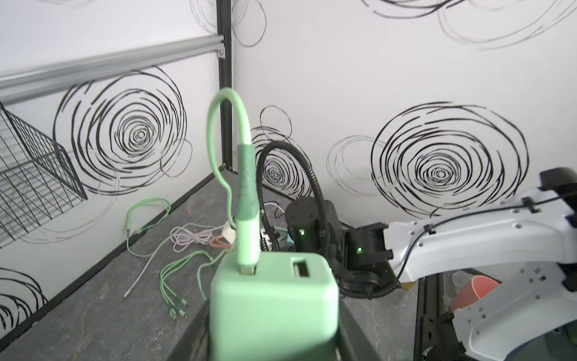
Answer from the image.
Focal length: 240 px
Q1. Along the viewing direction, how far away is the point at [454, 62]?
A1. Around 50.3 centimeters.

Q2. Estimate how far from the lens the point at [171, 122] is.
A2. I'd estimate 65.5 centimeters.

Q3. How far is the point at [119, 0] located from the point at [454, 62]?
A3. Straight line: 67.9 centimeters.

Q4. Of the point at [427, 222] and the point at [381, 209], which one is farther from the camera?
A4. I think the point at [381, 209].

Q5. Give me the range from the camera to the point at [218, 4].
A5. The depth is 63.6 centimeters.

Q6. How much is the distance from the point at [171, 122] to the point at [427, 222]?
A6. About 64.8 centimeters.

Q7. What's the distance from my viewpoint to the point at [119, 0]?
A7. It's 42.6 centimeters away.

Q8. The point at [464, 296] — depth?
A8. Approximately 56.7 centimeters.

